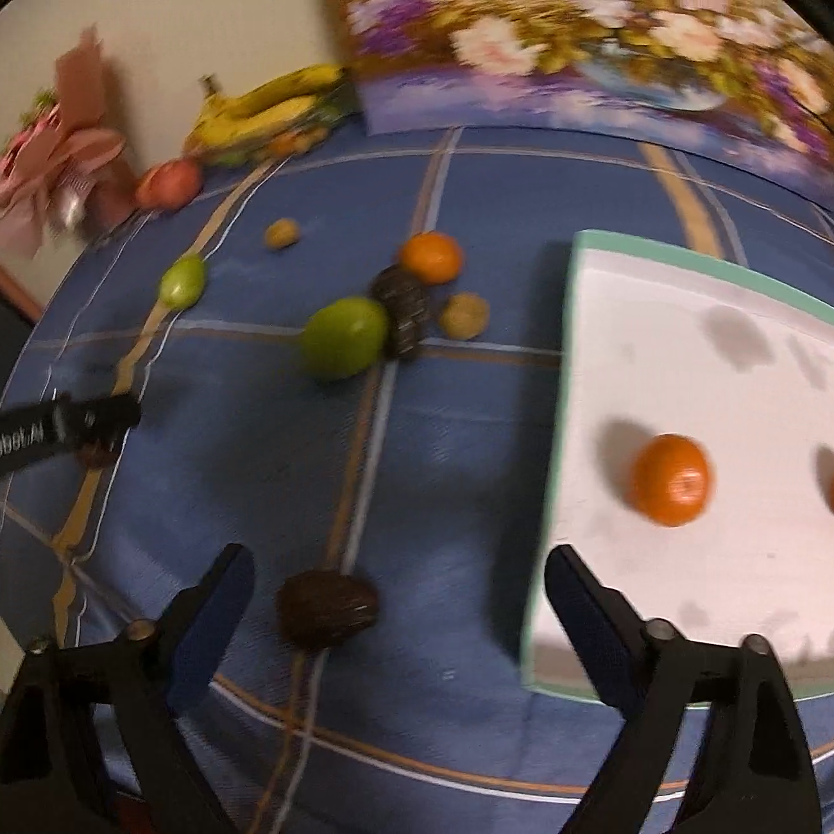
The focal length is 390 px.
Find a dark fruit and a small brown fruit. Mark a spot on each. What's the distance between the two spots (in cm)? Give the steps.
Dark fruit: at (404, 308), depth ≈ 19.3 cm
Small brown fruit: at (463, 316), depth ≈ 19.7 cm
Offset across the image ≈ 3.1 cm
Depth offset = 19.7 - 19.3 = 0.4 cm
Straight-line distance = sqrt(offset across the image^2 + depth offset^2) = sqrt(3.1^2 + 0.4^2) = 3.1 cm
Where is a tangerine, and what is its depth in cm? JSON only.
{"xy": [431, 257], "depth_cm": 20.8}
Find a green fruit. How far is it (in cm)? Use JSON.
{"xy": [342, 337], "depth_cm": 18.7}
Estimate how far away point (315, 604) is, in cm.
15.0
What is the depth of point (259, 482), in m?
0.20
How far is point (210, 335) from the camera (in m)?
0.26
